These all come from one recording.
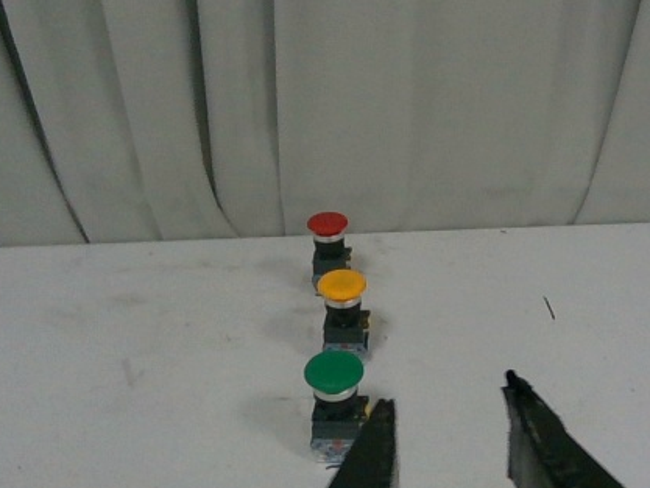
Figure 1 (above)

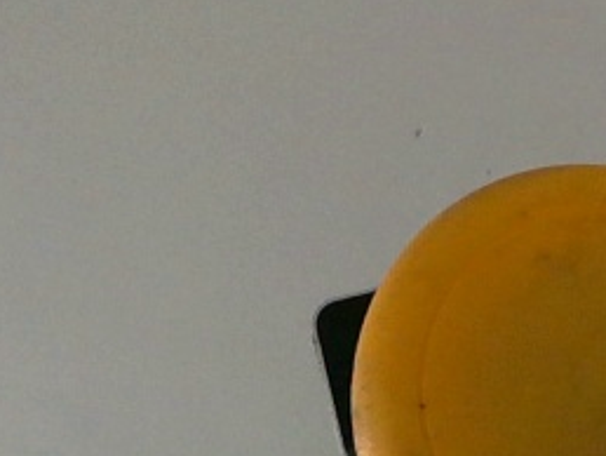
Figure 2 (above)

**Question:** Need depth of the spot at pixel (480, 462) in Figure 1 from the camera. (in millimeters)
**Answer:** 412 millimeters

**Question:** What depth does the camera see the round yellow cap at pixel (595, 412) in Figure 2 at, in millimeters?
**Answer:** 64 millimeters

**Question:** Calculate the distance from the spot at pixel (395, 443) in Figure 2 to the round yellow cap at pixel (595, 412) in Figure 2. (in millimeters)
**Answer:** 14 millimeters

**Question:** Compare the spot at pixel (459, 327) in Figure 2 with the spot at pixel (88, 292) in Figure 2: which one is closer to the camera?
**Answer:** the spot at pixel (459, 327) in Figure 2

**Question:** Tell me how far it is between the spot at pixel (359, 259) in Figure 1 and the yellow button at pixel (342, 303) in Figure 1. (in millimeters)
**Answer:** 188 millimeters

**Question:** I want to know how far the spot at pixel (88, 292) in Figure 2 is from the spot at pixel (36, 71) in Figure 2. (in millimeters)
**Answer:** 194 millimeters

